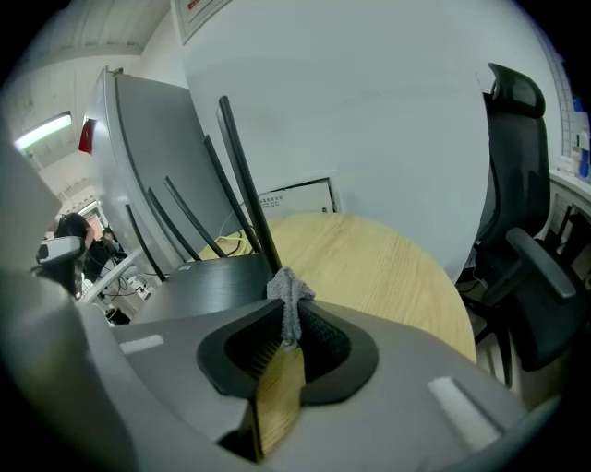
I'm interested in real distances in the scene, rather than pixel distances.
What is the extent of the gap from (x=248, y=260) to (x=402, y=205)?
1.296ft

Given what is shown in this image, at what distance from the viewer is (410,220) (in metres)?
0.328

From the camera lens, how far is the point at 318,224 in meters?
0.315

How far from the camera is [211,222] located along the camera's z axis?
569 mm

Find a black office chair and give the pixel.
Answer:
(527, 267)

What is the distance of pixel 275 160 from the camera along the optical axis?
38.2cm

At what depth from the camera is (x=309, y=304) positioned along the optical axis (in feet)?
0.309

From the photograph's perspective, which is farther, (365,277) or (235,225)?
(235,225)

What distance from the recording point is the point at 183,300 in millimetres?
146

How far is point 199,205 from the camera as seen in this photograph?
0.517 meters

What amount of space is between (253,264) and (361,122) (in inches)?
14.61

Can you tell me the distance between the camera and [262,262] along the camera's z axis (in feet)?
0.570

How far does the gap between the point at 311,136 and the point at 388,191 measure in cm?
24.3

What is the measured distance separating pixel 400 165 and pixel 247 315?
40.7 centimetres

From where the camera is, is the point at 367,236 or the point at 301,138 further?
the point at 301,138

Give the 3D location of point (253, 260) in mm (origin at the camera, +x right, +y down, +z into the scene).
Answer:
(-56, 38, 183)

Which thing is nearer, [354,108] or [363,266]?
[363,266]

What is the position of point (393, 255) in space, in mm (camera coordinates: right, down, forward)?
(136, 32, 166)

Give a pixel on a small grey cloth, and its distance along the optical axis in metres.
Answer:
(290, 295), 0.103 metres
